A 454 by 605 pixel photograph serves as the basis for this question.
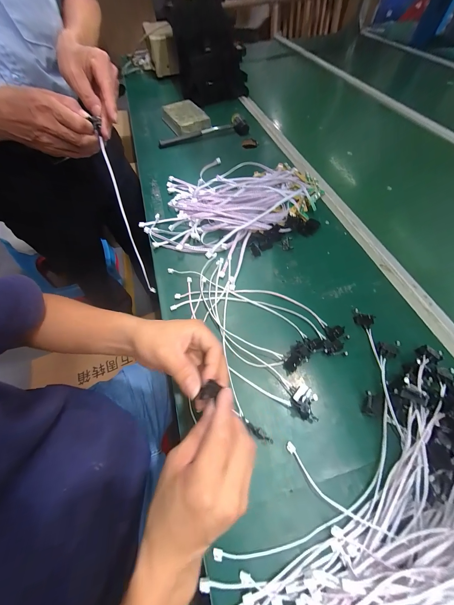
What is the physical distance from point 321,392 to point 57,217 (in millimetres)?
705

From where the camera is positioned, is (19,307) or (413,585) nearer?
(413,585)

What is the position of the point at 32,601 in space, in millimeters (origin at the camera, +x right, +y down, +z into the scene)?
(-169, 251, 212)

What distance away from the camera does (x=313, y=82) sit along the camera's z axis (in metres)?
1.12

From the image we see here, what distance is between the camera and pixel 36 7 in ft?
0.96

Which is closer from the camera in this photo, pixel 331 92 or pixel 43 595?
pixel 43 595

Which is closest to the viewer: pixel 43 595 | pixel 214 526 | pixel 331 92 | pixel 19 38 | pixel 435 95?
pixel 214 526

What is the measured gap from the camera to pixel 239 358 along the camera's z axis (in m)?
0.35

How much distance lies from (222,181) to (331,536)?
561mm

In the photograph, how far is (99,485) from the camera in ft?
0.97

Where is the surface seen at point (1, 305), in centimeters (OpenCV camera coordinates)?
(-25.3, -0.1, 24.1)

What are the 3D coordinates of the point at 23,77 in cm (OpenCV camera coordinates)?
(-32.1, -35.6, 30.5)

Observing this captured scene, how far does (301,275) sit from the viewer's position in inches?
16.49

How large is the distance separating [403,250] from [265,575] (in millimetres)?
1980

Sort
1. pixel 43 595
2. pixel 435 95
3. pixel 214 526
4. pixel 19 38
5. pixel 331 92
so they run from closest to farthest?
pixel 214 526
pixel 43 595
pixel 19 38
pixel 435 95
pixel 331 92

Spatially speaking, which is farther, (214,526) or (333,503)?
(333,503)

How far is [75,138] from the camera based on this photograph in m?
0.29

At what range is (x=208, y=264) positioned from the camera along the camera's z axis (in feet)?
1.42

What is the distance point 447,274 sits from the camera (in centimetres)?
155.9

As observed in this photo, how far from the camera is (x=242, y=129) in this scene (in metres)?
0.65

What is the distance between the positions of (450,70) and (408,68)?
19.1 centimetres

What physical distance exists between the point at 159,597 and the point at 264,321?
29.0 centimetres

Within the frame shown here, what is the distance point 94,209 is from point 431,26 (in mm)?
1746
